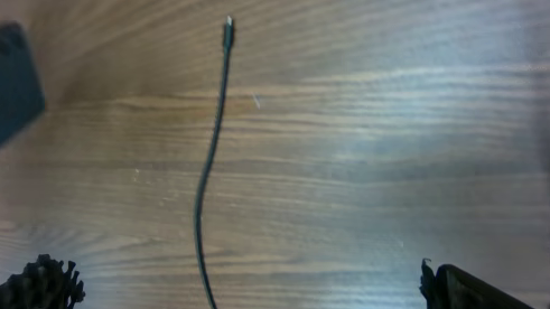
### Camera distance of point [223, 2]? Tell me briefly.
Looking through the camera, point [223, 2] is about 346 millimetres away.

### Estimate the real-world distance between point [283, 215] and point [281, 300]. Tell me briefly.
Between point [283, 215] and point [281, 300], the distance is 84 millimetres.

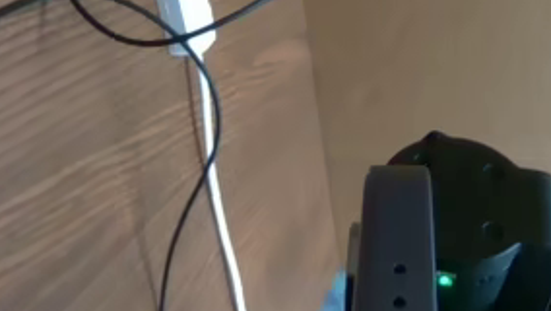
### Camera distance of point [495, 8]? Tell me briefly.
Looking through the camera, point [495, 8] is about 901 millimetres away.

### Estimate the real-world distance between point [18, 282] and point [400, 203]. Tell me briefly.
Between point [18, 282] and point [400, 203], the distance is 380 millimetres.

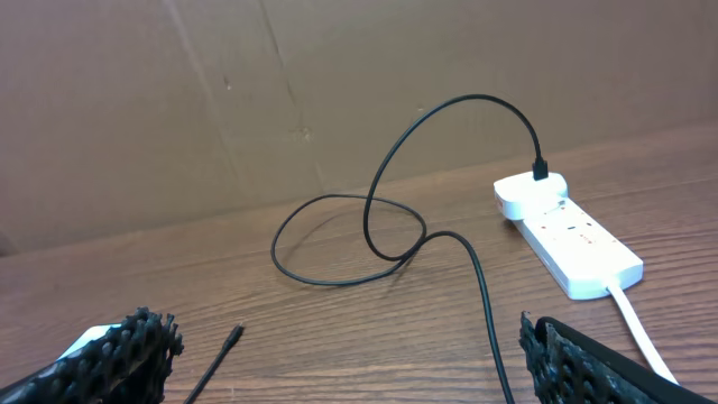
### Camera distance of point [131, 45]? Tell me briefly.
Looking through the camera, point [131, 45] is about 585 millimetres away.

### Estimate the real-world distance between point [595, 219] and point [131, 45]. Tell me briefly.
Between point [595, 219] and point [131, 45], the distance is 708 millimetres.

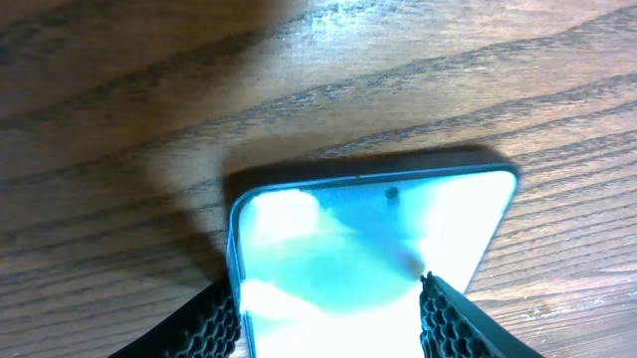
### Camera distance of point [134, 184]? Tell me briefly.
Looking through the camera, point [134, 184] is about 69 millimetres away.

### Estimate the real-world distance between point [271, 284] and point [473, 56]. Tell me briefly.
Between point [271, 284] and point [473, 56], the distance is 76 millimetres.

